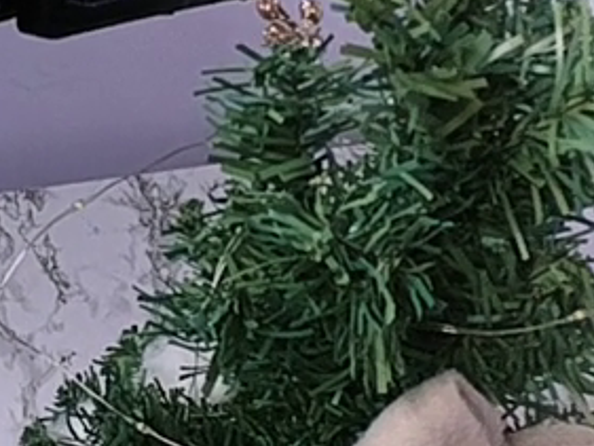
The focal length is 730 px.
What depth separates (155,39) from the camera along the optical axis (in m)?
0.764

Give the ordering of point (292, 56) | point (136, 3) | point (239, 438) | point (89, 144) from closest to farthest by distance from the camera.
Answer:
point (292, 56)
point (239, 438)
point (136, 3)
point (89, 144)

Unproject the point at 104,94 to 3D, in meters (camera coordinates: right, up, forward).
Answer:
(-0.210, 0.141, 0.770)

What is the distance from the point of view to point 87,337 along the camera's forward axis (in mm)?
597

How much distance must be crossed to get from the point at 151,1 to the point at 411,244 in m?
0.149

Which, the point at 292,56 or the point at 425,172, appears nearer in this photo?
the point at 425,172

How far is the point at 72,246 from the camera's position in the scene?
0.690 m

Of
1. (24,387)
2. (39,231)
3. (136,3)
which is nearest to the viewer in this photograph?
(136,3)

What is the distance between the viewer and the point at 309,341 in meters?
0.171

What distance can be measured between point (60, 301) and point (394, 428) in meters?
0.517

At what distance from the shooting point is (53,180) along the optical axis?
799mm

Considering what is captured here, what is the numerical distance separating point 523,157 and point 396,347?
48 mm

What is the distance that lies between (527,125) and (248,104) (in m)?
0.067

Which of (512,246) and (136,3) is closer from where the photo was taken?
(512,246)

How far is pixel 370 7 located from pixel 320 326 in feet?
0.239

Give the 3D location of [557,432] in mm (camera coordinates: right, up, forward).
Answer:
(73, -57, 188)

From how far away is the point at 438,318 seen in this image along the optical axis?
174 mm

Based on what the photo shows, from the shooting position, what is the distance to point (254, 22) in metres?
0.808

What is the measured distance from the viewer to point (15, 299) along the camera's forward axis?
0.618 meters

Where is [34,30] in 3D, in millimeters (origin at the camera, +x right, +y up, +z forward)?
(-95, 70, 247)

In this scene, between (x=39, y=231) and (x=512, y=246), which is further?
(x=39, y=231)

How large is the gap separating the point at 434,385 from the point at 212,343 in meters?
0.052

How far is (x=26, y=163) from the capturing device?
2.541 feet
